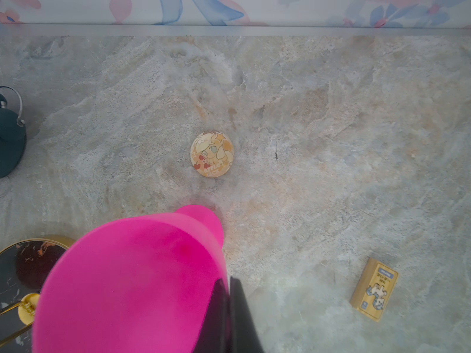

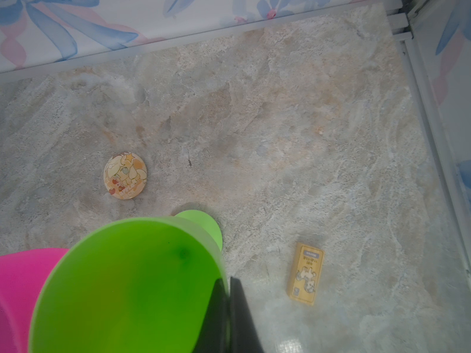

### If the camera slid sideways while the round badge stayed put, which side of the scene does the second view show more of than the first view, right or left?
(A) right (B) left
A

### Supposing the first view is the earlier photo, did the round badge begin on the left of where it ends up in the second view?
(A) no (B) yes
A

